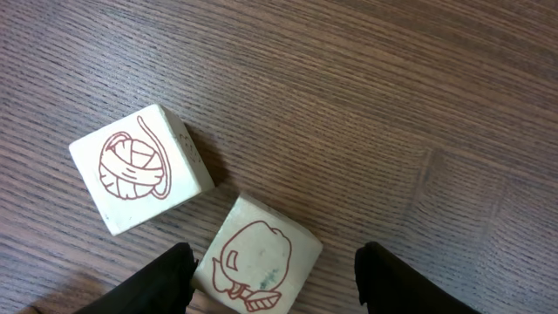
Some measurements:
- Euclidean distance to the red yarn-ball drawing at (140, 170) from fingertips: 51 millimetres.
